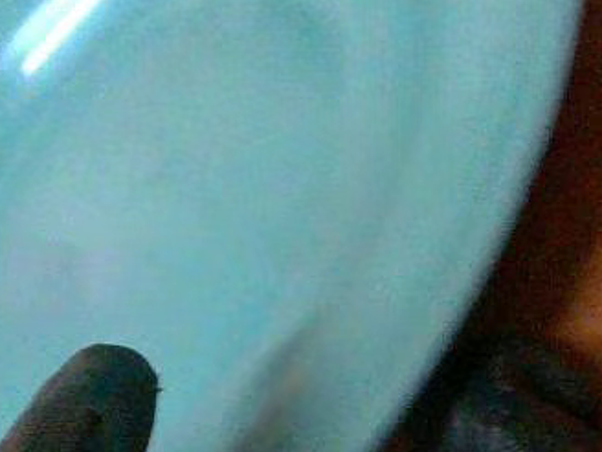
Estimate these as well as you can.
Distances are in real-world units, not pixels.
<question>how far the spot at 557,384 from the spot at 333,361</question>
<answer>0.027 meters or so.</answer>
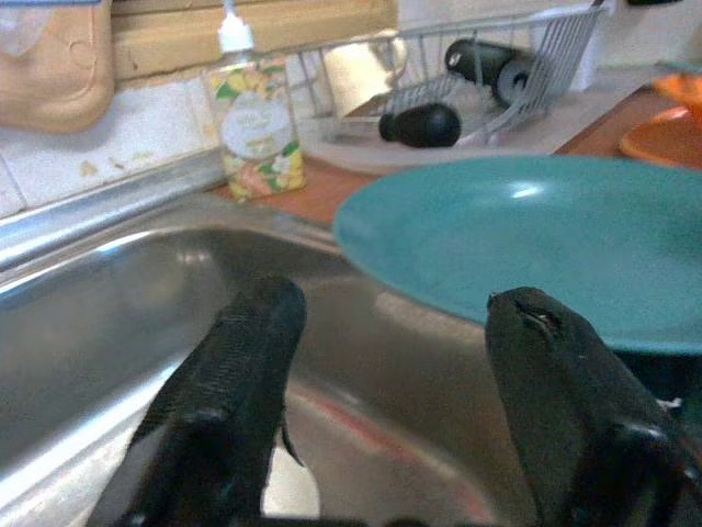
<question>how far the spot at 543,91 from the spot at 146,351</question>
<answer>0.512 meters or so.</answer>
